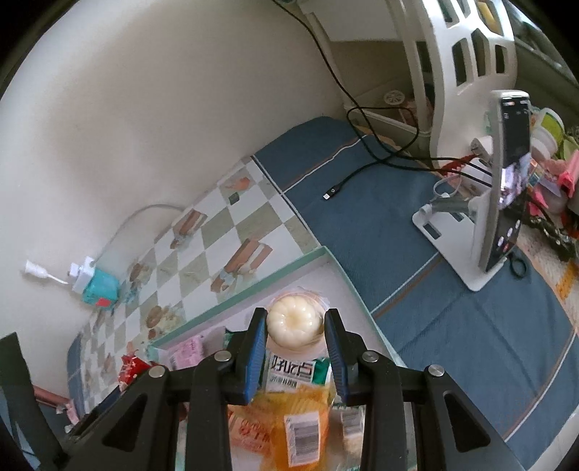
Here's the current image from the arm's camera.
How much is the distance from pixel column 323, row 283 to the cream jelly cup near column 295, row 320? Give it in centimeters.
12.8
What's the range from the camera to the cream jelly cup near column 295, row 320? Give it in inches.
4.4
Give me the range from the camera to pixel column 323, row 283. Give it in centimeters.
23.6
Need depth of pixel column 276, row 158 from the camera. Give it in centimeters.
39.3
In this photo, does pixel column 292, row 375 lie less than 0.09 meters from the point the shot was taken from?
No
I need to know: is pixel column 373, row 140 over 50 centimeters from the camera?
No
